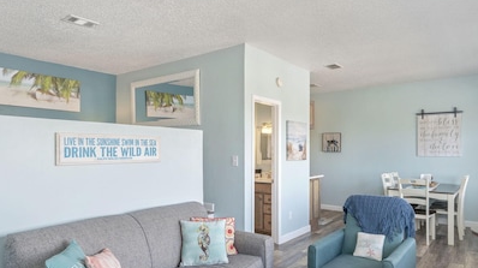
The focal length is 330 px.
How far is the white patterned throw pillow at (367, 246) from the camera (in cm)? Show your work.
Edges: (355, 244), (383, 248)
Physical size: about 24.8 cm
Size in pixels = sqrt((383 - 355)^2 + (248 - 244)^2) = 28 px
Depth = focal length * physical size / size in pixels = 330 * 24.8 / 28 = 292.3 cm
